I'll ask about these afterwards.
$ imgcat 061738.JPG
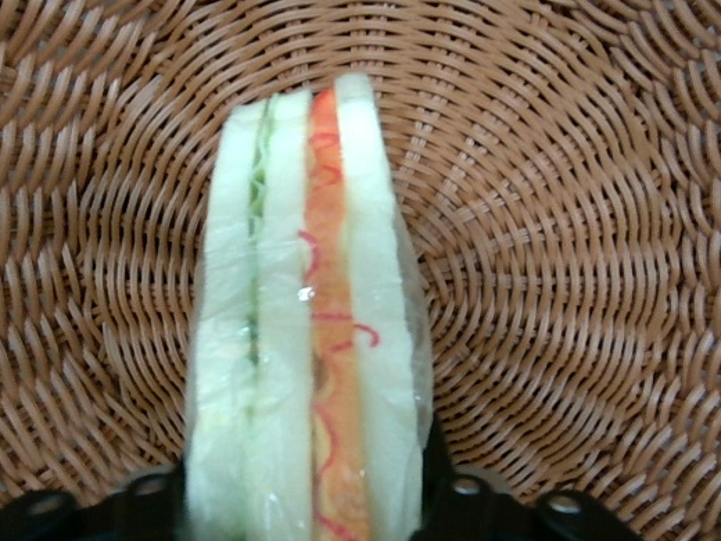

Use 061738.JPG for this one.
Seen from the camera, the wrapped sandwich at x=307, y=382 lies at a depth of 12 cm.
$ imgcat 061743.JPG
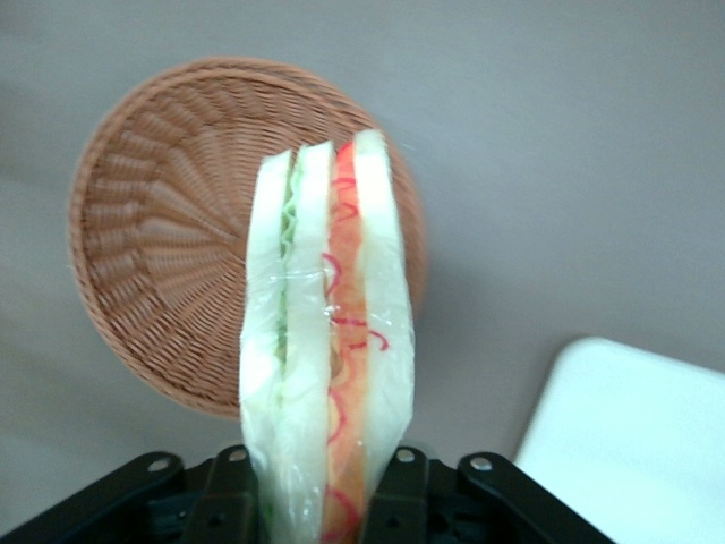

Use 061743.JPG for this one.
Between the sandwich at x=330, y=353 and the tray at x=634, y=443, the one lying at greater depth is the tray.
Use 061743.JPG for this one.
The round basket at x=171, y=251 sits 40 cm from the camera.
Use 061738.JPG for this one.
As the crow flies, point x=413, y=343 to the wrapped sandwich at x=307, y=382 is 3 cm.
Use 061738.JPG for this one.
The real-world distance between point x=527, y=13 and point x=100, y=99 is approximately 15 cm.
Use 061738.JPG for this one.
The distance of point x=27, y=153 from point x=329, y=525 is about 15 cm.
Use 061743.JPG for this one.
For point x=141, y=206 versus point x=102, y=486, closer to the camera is point x=102, y=486.
